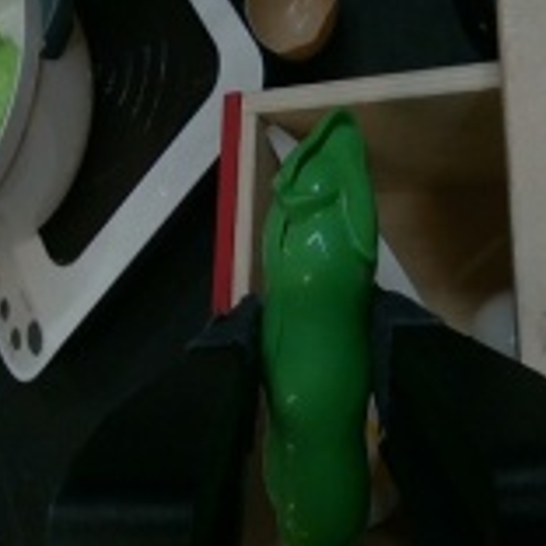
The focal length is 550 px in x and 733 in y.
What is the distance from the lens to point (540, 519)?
7.1cm

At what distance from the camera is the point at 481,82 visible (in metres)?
0.139

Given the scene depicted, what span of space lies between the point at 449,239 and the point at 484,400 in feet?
0.476

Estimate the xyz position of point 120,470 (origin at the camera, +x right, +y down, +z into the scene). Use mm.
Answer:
(-21, 20, 77)

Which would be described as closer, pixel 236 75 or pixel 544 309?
pixel 544 309

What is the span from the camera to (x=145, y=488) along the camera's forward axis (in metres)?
0.074

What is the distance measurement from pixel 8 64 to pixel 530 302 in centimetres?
22.1

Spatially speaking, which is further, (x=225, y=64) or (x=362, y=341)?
(x=225, y=64)

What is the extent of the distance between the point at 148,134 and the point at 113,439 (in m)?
0.183

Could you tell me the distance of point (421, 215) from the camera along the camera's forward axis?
229 millimetres

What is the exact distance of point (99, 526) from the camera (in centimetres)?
7.2

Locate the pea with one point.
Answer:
(316,330)

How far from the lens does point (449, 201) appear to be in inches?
8.87

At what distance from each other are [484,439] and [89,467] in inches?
2.21

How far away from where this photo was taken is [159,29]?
9.99 inches

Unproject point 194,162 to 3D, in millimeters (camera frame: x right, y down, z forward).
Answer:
(-35, -37, 242)

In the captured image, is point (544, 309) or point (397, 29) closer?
point (544, 309)

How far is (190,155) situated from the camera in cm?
24.3
